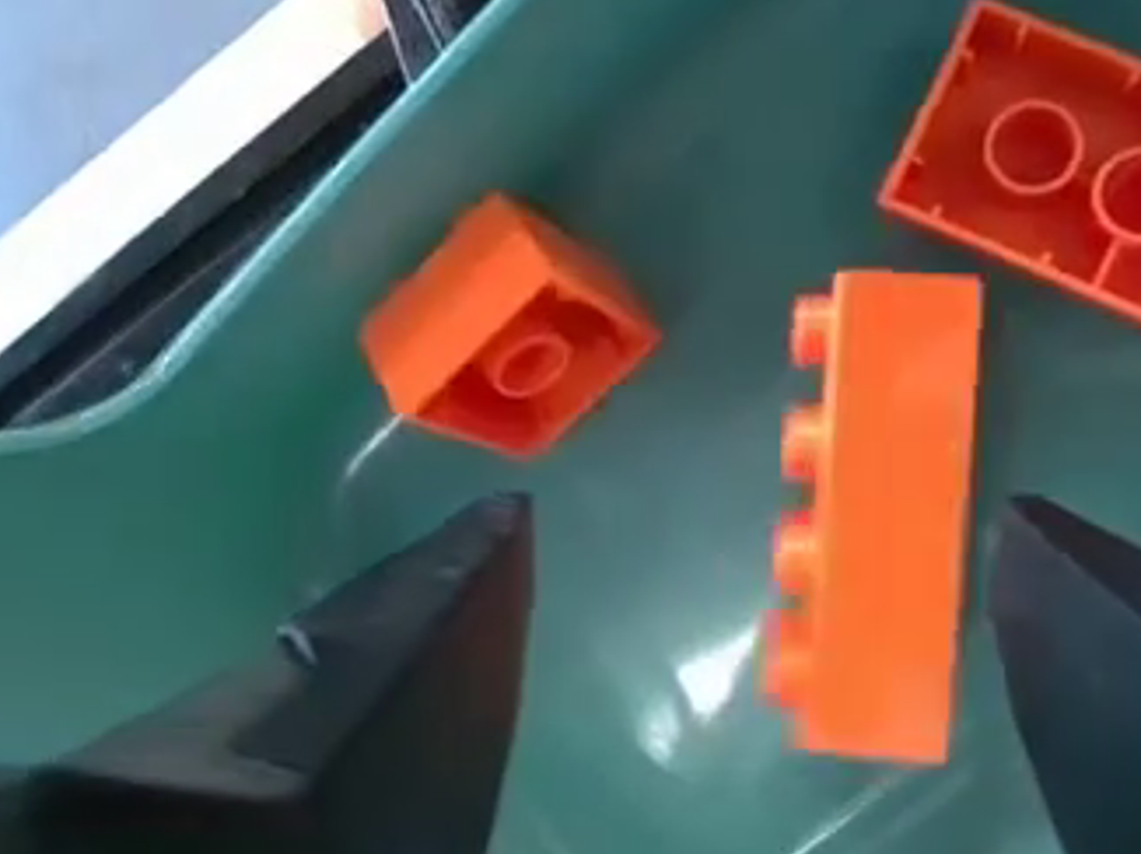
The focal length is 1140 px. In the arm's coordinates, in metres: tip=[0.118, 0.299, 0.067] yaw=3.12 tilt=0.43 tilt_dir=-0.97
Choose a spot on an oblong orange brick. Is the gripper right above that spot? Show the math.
Oblong orange brick: at (883, 516)
Going straight down, the gripper lands at: (842, 493)
Gap right in the picture: about 0.005 m
Gap up in the picture: about -0.003 m
Picture right, in the arm's axes = (cos(yaw), sin(yaw)) = (cos(3.12), sin(3.12)) = (-1.000, 0.022)
Picture up, in the arm's axes = (-sin(yaw), cos(yaw)) = (-0.022, -1.000)
Move = gap right * picture right + gap up * picture up = 0.005 * (-1.000, 0.022) + (-0.003) * (-0.022, -1.000) = (-0.005, 0.003) m
Target = tip + move = (0.118, 0.299) + (-0.005, 0.003) = (0.113, 0.302) m
Length of the move = sqrt((-0.005)^2 + 0.003^2) = 0.006 m
Lined up (within 0.02 m)? 0.006 < 0.02, so yes
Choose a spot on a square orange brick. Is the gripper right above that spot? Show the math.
Square orange brick: at (509, 327)
Going straight down, the gripper lands at: (842, 493)
Gap right in the picture: about -0.053 m
Gap up in the picture: about 0.023 m
Picture right, in the arm's axes = (cos(yaw), sin(yaw)) = (cos(3.12), sin(3.12)) = (-1.000, 0.022)
Picture up, in the arm's axes = (-sin(yaw), cos(yaw)) = (-0.022, -1.000)
Move = gap right * picture right + gap up * picture up = -0.053 * (-1.000, 0.022) + 0.023 * (-0.022, -1.000) = (0.052, -0.024) m
Target = tip + move = (0.118, 0.299) + (0.052, -0.024) = (0.170, 0.275) m
Length of the move = sqrt(0.052^2 + (-0.024)^2) = 0.057 m
Lined up (within 0.02 m)? 0.057 >= 0.02, so no
